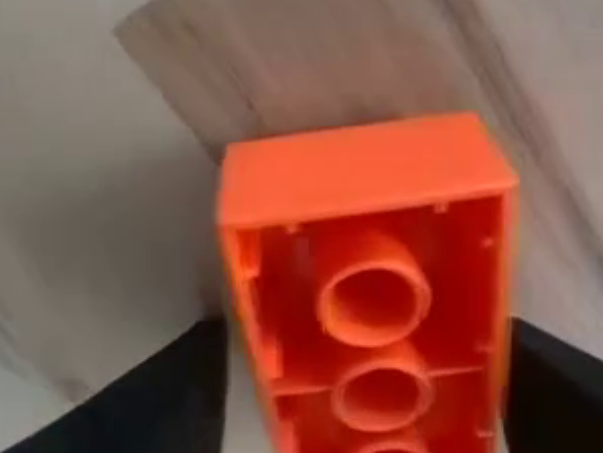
- I want to know how far the spot at pixel (417, 340) is from the camera.
[a] 5 cm [b] 15 cm [c] 9 cm [d] 3 cm
- c
- The spot at pixel (421, 293) is how far from the camera?
[a] 4 cm [b] 8 cm
- b
- Let me check the distance from the spot at pixel (250, 234) to the spot at pixel (415, 25).
[a] 1 cm [b] 3 cm [c] 2 cm
- b
- Would you say the spot at pixel (378, 110) sits under 6.1 cm away from the camera?
[a] No [b] Yes
- a
- How far apart are the spot at pixel (275, 122) and the spot at pixel (421, 293) in real space, point to point?
[a] 1 cm [b] 3 cm
- b
- Report the depth value at the spot at pixel (250, 234).
[a] 3 cm [b] 8 cm [c] 5 cm
- b
